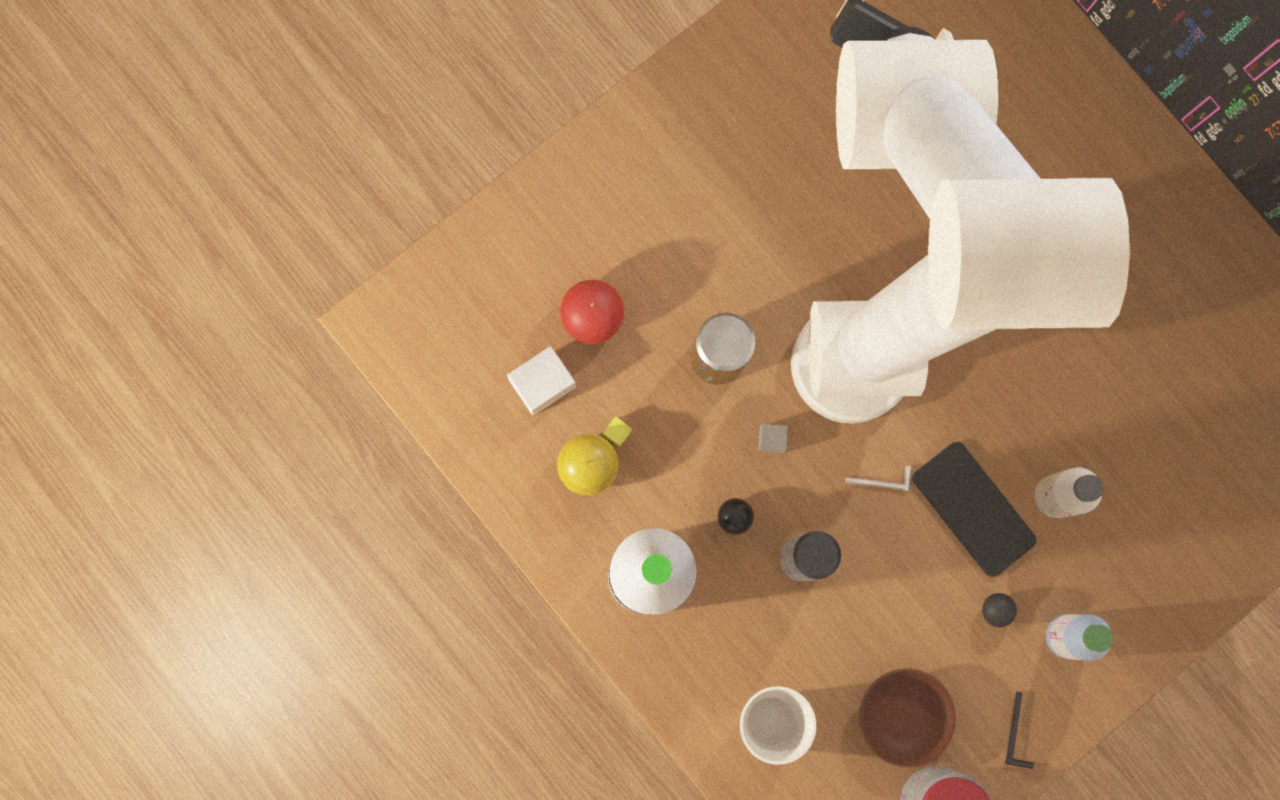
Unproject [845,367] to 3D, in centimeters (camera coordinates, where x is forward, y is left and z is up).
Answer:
(180.7, -22.3, 3.5)

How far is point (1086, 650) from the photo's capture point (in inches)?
72.54

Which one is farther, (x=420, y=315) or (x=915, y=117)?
(x=420, y=315)

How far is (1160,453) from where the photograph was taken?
1.977 m

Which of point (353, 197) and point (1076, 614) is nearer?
point (1076, 614)

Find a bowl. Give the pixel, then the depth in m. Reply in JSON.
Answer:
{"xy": [907, 717], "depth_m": 1.924}

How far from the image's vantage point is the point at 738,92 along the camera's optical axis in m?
2.016

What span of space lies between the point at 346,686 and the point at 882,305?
59.47 inches

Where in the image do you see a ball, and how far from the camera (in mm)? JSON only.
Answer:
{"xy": [735, 516], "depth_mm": 1908}

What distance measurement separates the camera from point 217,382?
280.3cm

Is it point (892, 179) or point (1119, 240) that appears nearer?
point (1119, 240)

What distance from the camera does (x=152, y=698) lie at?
2734 mm

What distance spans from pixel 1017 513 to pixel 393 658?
1205 mm

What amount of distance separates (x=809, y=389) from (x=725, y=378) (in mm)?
102

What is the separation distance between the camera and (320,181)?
285.3cm

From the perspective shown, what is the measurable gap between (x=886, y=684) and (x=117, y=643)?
1414 millimetres

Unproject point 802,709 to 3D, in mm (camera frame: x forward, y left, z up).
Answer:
(1873, -183, -349)

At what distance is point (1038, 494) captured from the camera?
194.9cm

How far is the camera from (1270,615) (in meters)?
2.810
